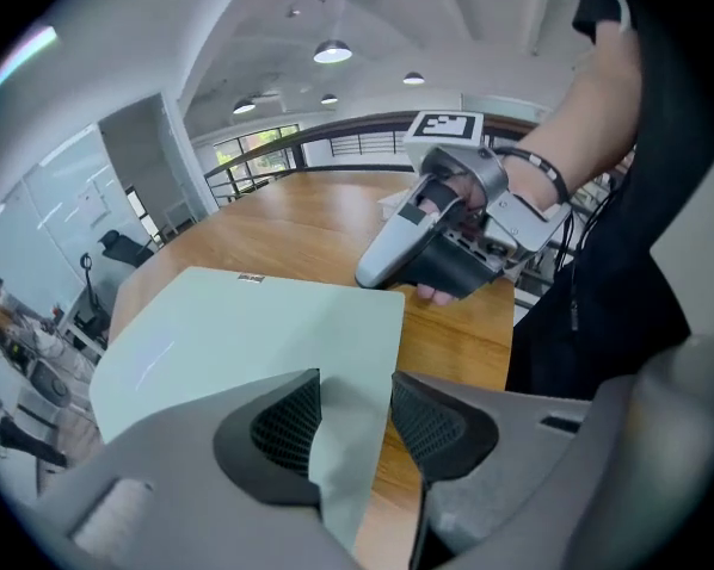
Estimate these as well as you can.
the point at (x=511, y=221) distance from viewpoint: 0.11 meters
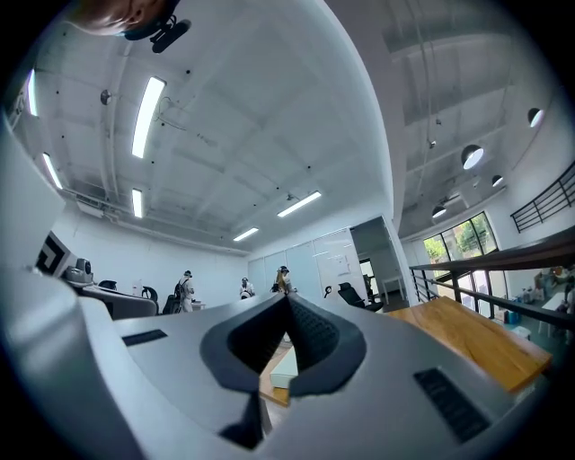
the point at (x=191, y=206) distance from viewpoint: 3.86 meters
